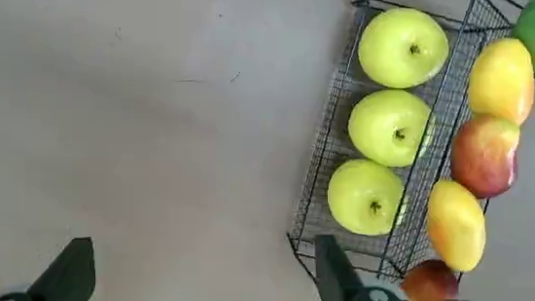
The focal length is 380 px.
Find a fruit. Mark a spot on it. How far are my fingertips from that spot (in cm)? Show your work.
Where the fingertips would meet: at (208, 238), depth ≈ 15.6 cm
Fruit: at (501, 90), depth ≈ 39.2 cm
Ahead = object depth - fingertip depth = 39.2 - 15.6 = 23.6 cm
Right of the fingertips ≈ 29.5 cm
Down from the fingertips ≈ -7.1 cm
Distance = √(ahead² + right² + down²) = √(23.6² + 29.5² + (-7.1)²) = 38.4 cm
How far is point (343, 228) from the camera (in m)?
0.63
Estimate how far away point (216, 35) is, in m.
0.58
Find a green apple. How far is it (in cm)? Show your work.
Position in the image: (404, 43)
Edge pixels: (388, 85), (418, 10)
Size in pixels = √((418 - 388)² + (85 - 10)²) = 81 px
Physical size ≈ 10.6 cm
Depth = focal length · physical size / size in pixels = 380 · 10.6 / 81 = 49.7 cm
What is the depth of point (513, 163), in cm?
40.1
